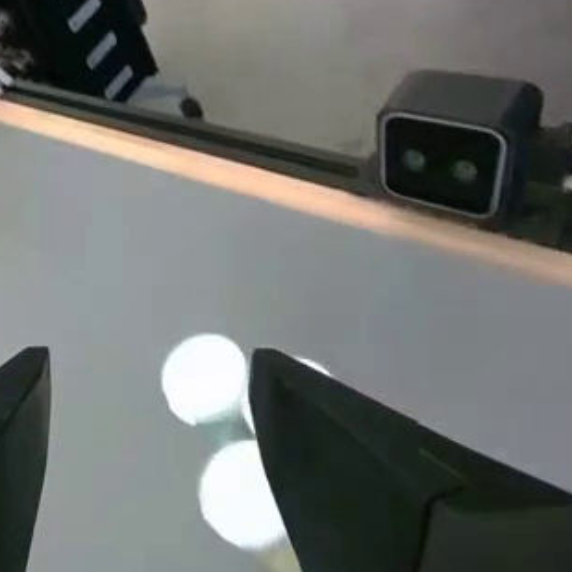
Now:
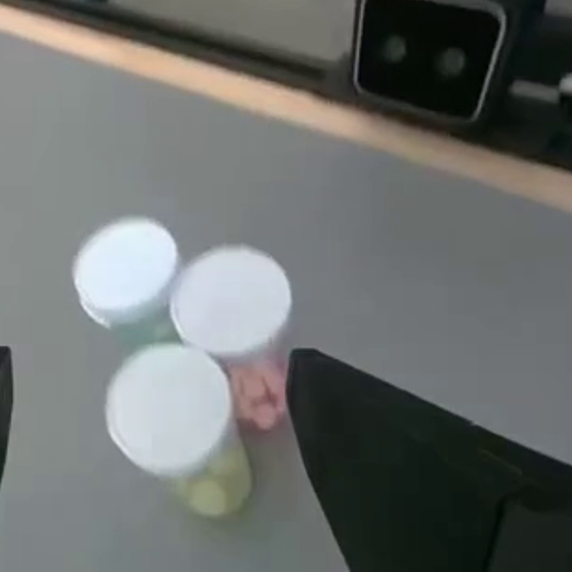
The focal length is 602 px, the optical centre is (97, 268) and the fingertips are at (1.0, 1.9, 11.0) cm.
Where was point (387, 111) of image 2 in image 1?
[417, 207]
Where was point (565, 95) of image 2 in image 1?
[571, 191]
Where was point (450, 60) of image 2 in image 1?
[463, 169]
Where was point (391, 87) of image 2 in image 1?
[416, 190]
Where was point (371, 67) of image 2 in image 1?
[396, 174]
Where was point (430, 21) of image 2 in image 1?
[442, 139]
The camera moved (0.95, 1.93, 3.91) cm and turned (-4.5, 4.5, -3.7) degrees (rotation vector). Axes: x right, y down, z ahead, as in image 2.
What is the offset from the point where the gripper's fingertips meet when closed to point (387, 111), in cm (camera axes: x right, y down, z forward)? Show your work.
Match in image 1: (417, 207)
Lens distortion: small
Corrected for the turn = (417, 207) rotated by (4.5, -4.5, 3.7) degrees = (366, 181)
Shift in y = 181 − 111 = 70 px
Pixels from centre = 181 − 268 = -87 px
Depth = (focal length × move down − pixels from centre × move ahead) / shift = (602 × 1.93 − (-87) × 3.91) / 70 = (1161.86 − (-340.17)) / 70 = 1502.03 / 70 = 21.5 cm
Right of the camera = (x − centre x) × depth / focal length = (387 − 97) × 21.5 / 602 = 10.4 cm
Down from the camera = (y − centre y) × depth / focal length = (111 − 268) × 21.5 / 602 = -5.6 cm
From the fingertips = (right, down, depth) − fingertips = (10.4, -5.6, 21.5) − (1.0, 1.9, 11.0) = (9.4, -7.5, 10.5) cm
If I closed now, would that point be between the fingertips? no
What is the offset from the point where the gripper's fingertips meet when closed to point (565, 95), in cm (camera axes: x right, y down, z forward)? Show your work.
Match in image 1: (571, 191)
Lens distortion: small
Corrected for the turn = (571, 191) rotated by (4.5, -4.5, 3.7) degrees = (508, 176)
Shift in y = 176 − 95 = 81 px
Pixels from centre = 176 − 268 = -92 px
Depth = (focal length × move down − pixels from centre × move ahead) / shift = (602 × 1.93 − (-92) × 3.91) / 81 = (1161.86 − (-359.72)) / 81 = 1521.58 / 81 = 18.8 cm
Right of the camera ≈ 14.8 cm
Down from the camera ≈ -5.5 cm
From the fingertips = (right, down, depth) − fingertips = (14.8, -5.5, 18.8) − (1.0, 1.9, 11.0) = (13.8, -7.4, 7.8) cm
If I closed now, would that point be between the fingertips? no
